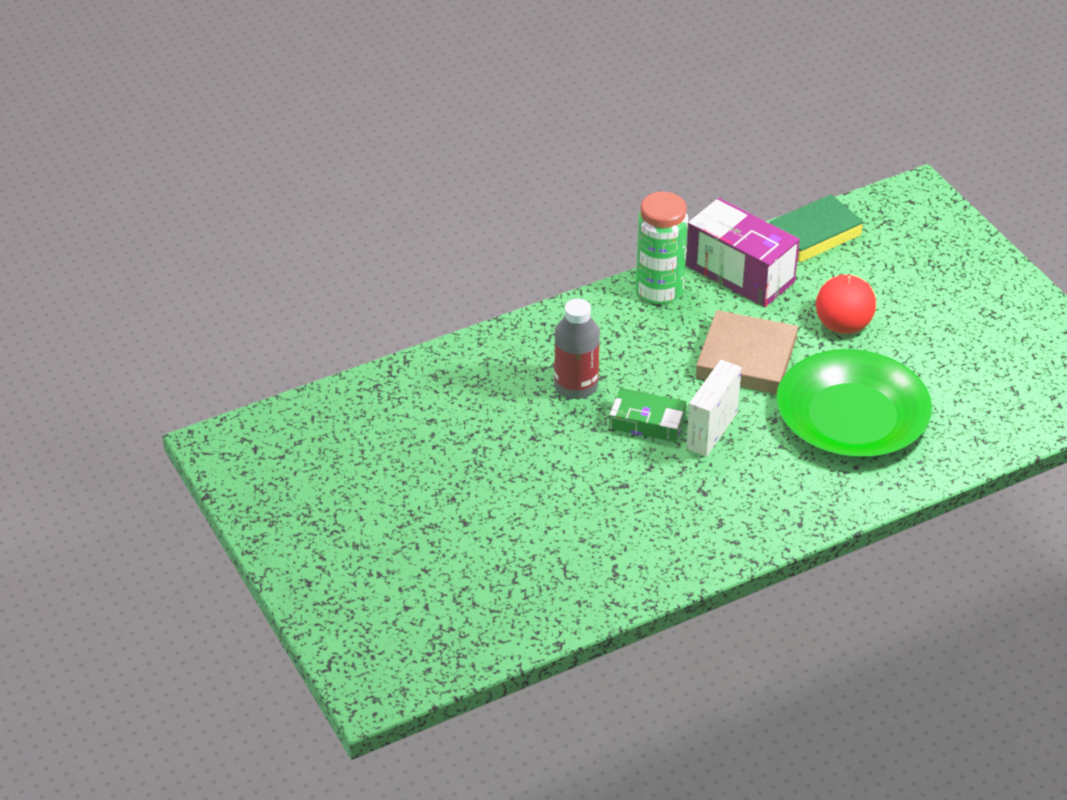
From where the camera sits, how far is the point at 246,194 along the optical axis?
4434 mm

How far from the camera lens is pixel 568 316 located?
9.477 feet

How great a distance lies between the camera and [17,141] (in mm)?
4545

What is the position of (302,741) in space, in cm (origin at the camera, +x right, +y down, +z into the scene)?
(-33.6, 49.8, 352.4)

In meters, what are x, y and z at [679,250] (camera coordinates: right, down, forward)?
(0.183, -0.187, 3.029)

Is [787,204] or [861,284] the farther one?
[787,204]

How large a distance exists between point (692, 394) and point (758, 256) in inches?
8.20

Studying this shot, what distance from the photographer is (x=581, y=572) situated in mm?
2755

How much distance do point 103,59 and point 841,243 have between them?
2.051m

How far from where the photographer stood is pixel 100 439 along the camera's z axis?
397.3cm

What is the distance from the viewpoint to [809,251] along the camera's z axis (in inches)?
123.66

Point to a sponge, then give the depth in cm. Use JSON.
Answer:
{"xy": [820, 226], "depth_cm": 316.1}

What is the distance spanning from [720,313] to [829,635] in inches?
32.09

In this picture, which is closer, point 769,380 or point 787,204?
point 769,380

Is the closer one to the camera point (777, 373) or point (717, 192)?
point (777, 373)

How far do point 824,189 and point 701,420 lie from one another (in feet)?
5.516

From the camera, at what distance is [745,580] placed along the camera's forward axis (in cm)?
274.8

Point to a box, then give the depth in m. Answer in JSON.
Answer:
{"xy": [647, 414], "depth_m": 2.906}

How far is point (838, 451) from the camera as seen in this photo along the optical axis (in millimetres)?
2866
